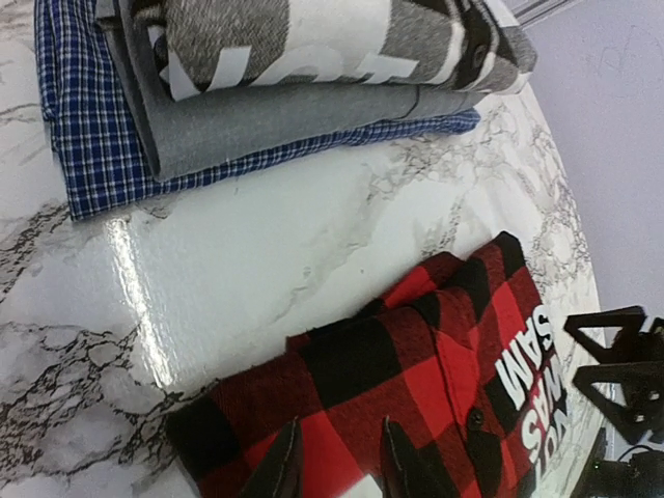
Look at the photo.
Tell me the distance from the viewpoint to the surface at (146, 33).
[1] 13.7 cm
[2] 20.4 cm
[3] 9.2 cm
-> 3
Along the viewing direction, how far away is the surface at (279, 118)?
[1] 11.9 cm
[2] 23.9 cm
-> 1
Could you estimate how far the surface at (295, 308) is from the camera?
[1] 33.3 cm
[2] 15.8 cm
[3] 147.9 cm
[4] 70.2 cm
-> 2
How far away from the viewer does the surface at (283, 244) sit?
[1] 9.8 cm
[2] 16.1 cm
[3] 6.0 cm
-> 2
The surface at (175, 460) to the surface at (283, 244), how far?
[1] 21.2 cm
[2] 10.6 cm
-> 2
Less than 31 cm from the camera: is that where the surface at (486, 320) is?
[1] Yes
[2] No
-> 1
